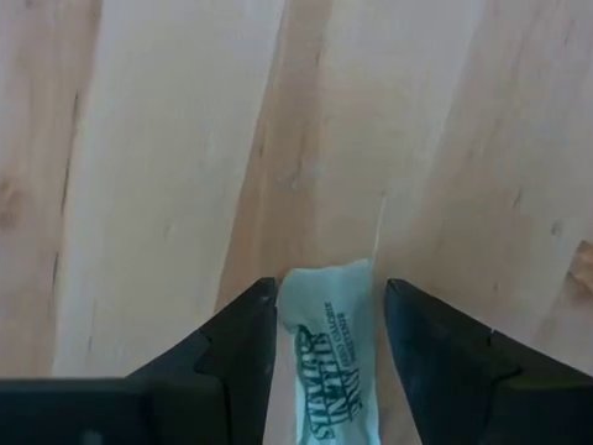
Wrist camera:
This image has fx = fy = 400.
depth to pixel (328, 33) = 0.099 meters
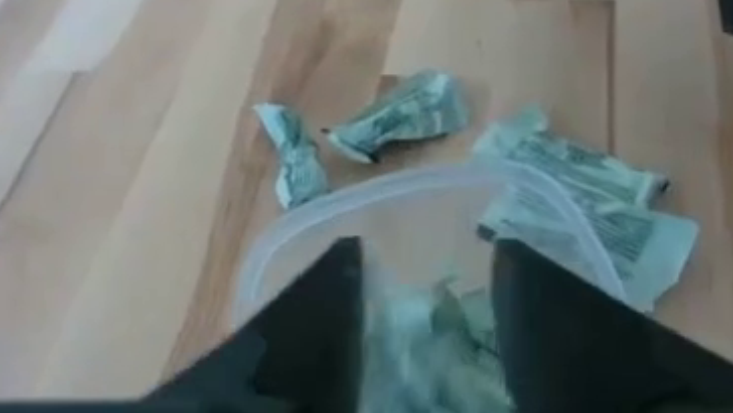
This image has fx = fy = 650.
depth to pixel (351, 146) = 0.226 meters
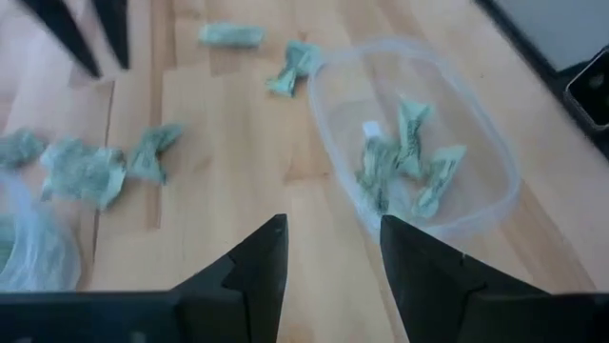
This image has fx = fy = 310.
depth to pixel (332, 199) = 0.214 meters
